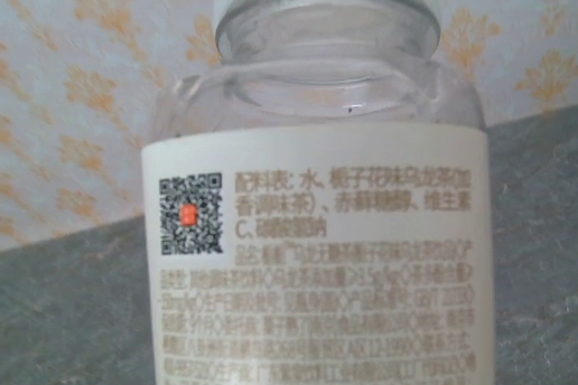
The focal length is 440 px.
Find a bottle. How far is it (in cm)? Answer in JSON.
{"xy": [315, 169], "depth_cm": 4.9}
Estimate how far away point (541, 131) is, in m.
0.42
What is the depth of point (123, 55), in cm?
40.2
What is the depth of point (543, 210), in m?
0.37
